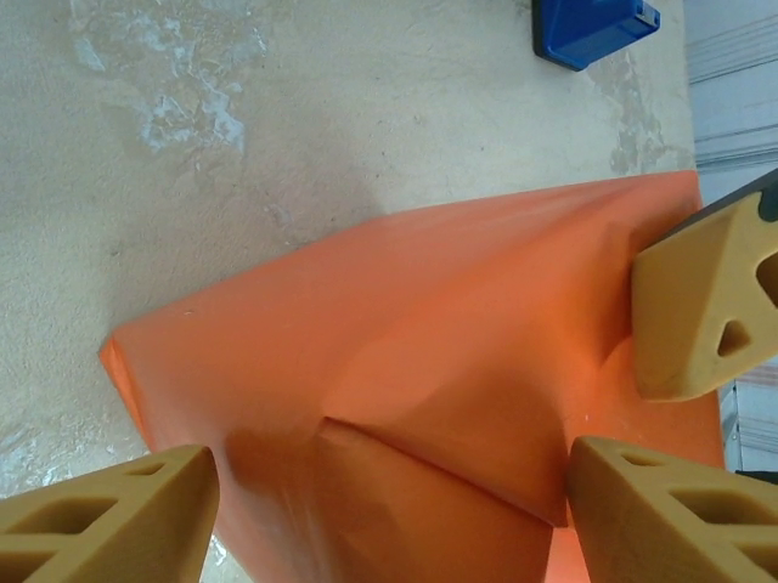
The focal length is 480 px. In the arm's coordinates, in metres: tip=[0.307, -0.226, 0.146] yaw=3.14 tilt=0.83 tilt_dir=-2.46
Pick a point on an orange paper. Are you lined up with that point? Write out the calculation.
Orange paper: at (390, 388)
Going straight down, the gripper lands at: (388, 461)
Error right in the picture ≈ -0.014 m
Error up in the picture ≈ 0.018 m
Picture right, in the arm's axes = (cos(yaw), sin(yaw)) = (cos(3.14), sin(3.14)) = (-1.000, 0.002)
Picture up, in the arm's axes = (-sin(yaw), cos(yaw)) = (-0.002, -1.000)
Move = error right * picture right + error up * picture up = -0.014 * (-1.000, 0.002) + 0.018 * (-0.002, -1.000) = (0.014, -0.018) m
New position = tip + move = (0.307, -0.226) + (0.014, -0.018) = (0.321, -0.244) m
Distance to move = sqrt(0.014^2 + (-0.018)^2) = 0.023 m
Lined up (within 0.02 m)? 0.023 >= 0.02, so no
